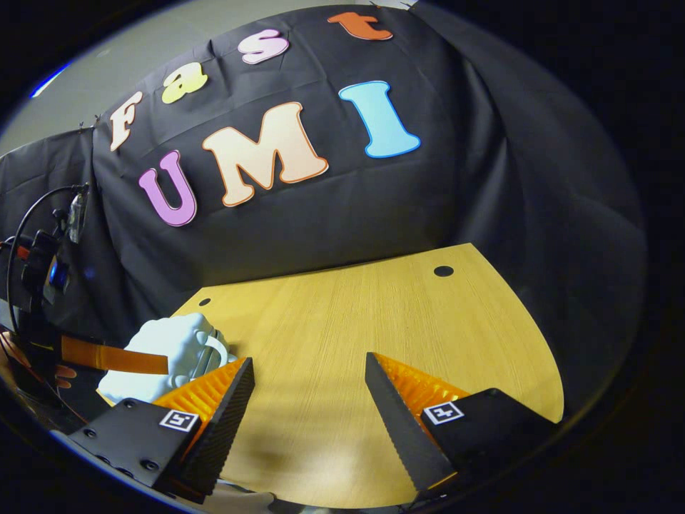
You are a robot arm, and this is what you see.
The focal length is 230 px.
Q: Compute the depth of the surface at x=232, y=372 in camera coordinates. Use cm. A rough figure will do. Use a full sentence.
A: Looking through the camera, the surface at x=232, y=372 is about 12cm away.
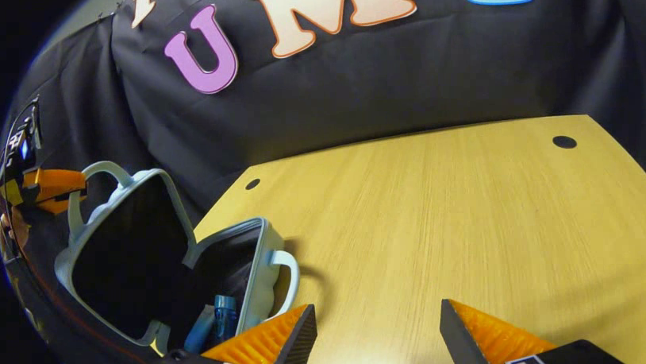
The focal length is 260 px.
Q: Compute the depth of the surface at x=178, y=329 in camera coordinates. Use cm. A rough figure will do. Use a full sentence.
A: Looking through the camera, the surface at x=178, y=329 is about 33cm away.
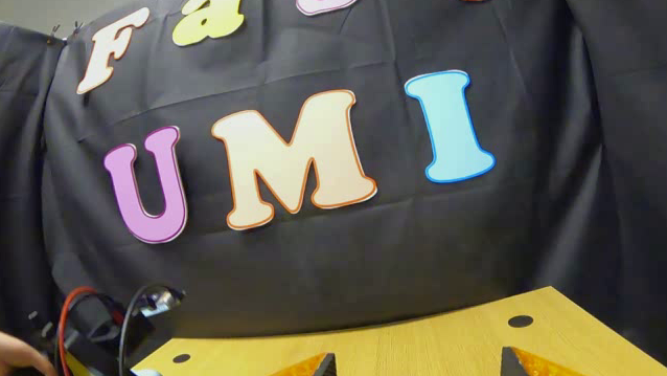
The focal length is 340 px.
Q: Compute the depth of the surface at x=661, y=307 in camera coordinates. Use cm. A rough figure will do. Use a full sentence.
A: Looking through the camera, the surface at x=661, y=307 is about 51cm away.
